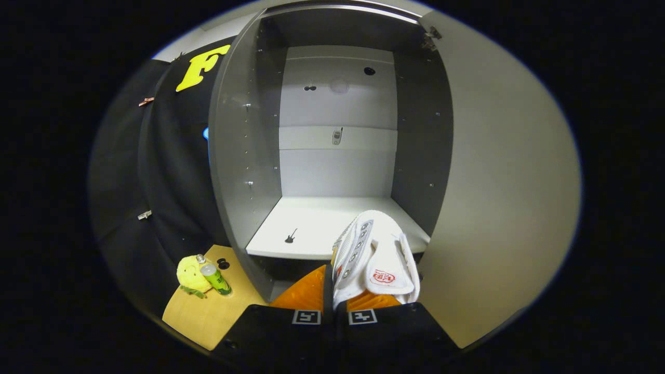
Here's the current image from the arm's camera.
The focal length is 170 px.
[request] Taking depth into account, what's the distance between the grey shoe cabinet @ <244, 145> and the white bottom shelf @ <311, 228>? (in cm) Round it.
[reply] 22 cm
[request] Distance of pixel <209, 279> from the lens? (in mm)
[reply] 320 mm
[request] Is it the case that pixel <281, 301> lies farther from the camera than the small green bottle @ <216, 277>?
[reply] No
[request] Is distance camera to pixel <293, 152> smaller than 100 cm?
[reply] Yes
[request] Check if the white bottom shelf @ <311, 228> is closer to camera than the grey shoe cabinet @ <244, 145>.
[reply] No
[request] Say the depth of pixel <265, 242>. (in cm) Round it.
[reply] 27 cm
